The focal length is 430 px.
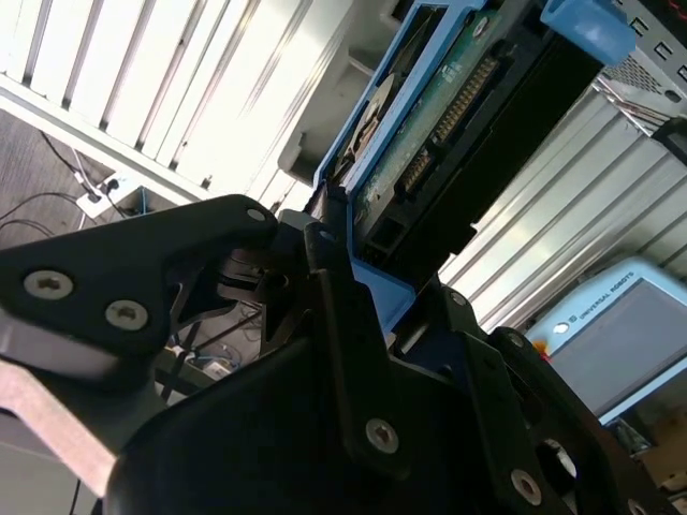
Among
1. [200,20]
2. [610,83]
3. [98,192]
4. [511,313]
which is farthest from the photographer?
[98,192]

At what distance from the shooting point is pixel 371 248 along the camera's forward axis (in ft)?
0.42

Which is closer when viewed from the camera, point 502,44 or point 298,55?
point 502,44

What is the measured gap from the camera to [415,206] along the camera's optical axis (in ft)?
0.39

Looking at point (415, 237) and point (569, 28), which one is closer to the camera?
point (569, 28)

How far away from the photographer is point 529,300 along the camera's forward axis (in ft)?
1.84

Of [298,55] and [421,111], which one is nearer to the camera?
[421,111]

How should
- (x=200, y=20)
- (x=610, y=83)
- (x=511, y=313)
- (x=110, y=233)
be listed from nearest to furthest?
1. (x=110, y=233)
2. (x=610, y=83)
3. (x=200, y=20)
4. (x=511, y=313)

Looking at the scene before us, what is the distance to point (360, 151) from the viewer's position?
0.18 meters

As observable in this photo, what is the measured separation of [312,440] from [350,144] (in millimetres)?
164

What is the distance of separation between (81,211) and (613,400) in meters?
1.57

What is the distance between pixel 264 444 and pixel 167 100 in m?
0.45

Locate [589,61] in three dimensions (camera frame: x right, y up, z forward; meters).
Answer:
(0.058, 0.045, 0.098)

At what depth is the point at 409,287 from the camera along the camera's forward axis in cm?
12.7

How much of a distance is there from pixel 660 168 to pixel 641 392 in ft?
1.10

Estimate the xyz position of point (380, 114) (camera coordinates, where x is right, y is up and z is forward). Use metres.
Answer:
(0.017, 0.061, 0.183)

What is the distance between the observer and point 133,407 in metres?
0.07

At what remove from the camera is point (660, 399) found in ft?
5.96

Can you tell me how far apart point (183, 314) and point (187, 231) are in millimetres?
19

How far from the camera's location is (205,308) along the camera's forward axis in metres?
0.10

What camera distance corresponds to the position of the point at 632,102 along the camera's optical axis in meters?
0.36

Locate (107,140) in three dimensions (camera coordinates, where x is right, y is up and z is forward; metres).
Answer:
(-0.253, 0.125, 0.457)

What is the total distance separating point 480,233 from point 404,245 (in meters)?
0.41
